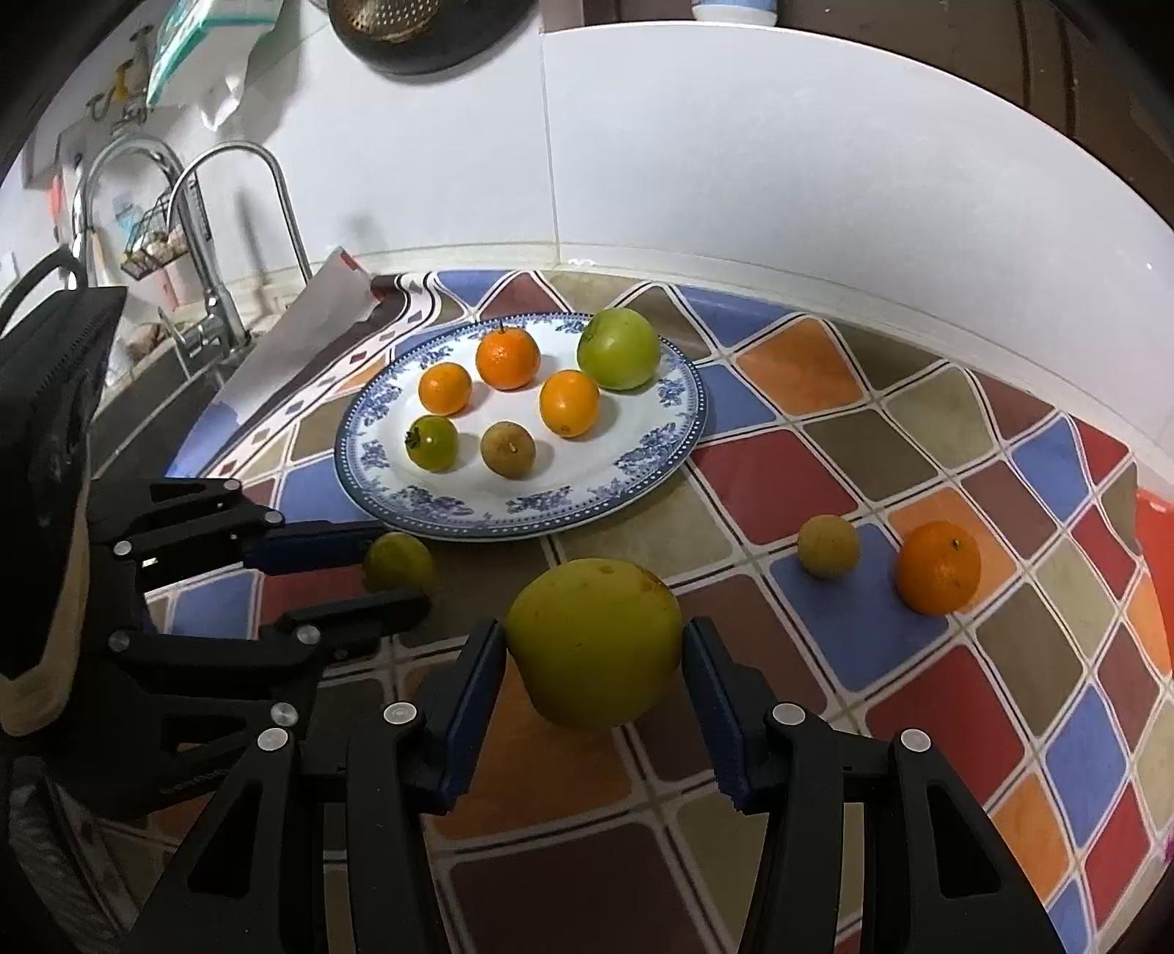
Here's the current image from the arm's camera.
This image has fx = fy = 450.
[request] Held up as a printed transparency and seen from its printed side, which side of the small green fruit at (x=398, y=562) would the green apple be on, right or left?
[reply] right
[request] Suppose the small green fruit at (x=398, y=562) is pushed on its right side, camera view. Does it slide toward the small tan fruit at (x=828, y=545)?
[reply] no
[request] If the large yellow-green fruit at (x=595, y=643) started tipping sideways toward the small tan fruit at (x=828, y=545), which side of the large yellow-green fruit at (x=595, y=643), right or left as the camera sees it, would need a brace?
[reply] right
